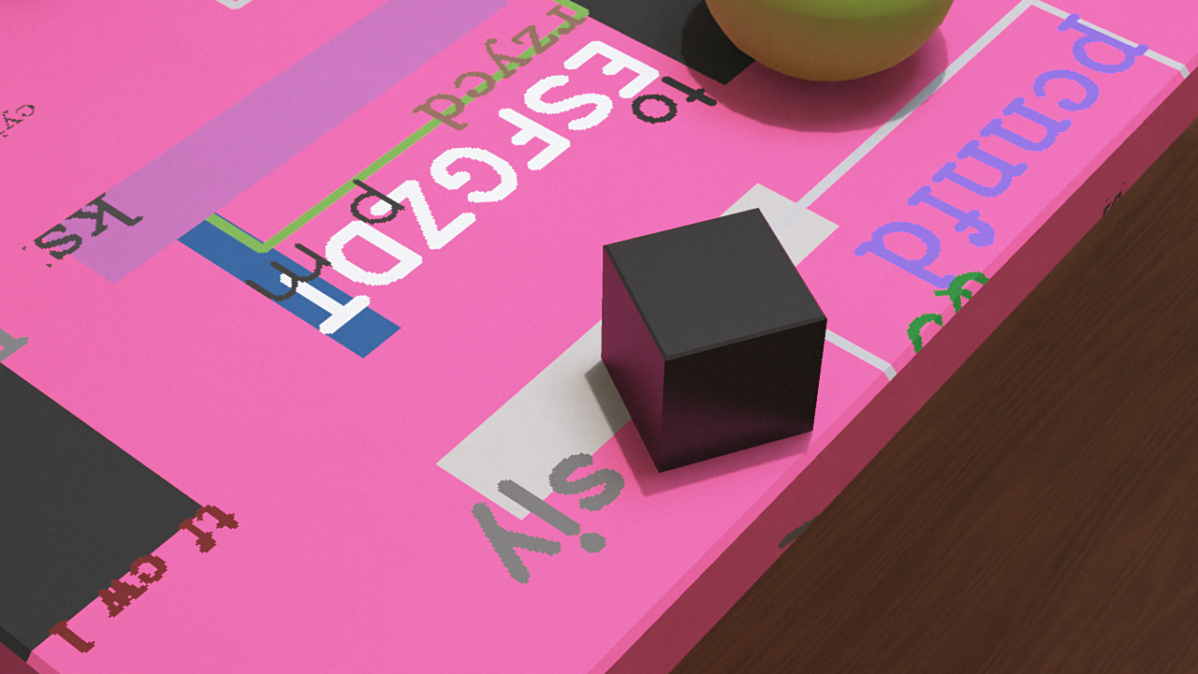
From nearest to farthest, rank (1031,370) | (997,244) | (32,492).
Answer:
1. (32,492)
2. (997,244)
3. (1031,370)

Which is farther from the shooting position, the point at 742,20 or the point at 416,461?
the point at 742,20

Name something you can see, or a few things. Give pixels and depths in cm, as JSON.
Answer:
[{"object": "cube", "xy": [710, 338], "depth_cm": 43.8}]

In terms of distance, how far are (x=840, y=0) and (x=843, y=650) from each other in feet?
2.36

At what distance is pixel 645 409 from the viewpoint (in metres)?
0.46

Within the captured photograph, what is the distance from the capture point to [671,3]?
1.914 ft

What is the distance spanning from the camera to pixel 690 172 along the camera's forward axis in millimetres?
532

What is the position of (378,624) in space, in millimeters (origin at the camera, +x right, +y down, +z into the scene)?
(-47, 61, 431)

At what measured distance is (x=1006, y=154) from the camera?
0.54 metres

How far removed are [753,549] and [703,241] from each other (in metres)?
0.07

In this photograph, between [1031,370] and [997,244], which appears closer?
[997,244]

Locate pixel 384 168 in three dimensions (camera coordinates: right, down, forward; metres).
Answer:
(-0.056, -0.044, 0.532)

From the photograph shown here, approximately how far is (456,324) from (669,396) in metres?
0.07

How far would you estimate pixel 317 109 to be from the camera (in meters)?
0.55

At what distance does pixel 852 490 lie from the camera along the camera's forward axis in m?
1.26

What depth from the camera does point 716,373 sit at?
17.42 inches

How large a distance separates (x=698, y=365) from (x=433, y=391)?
0.07m

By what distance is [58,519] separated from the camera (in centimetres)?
45.0
